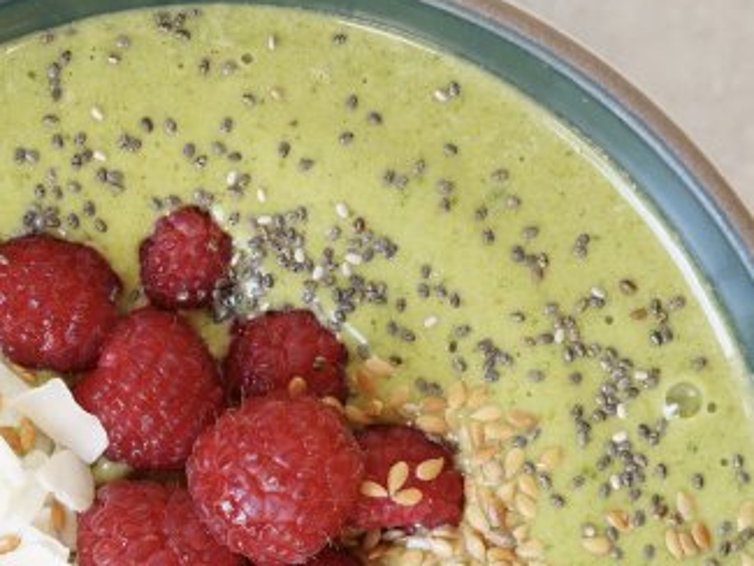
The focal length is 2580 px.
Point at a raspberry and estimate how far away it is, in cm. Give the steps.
Location: (277, 479)
Endpoints: (203, 518), (353, 437)
Size in pixels = √((353 − 203)² + (518 − 437)²) = 170 px
Real size ≈ 1.9 cm
Distance = focal length × real size ÷ size in pixels = 2580 × 1.9 ÷ 170 = 28.8 cm
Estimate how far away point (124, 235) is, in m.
0.300
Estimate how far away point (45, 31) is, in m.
0.297
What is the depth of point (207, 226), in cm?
29.7
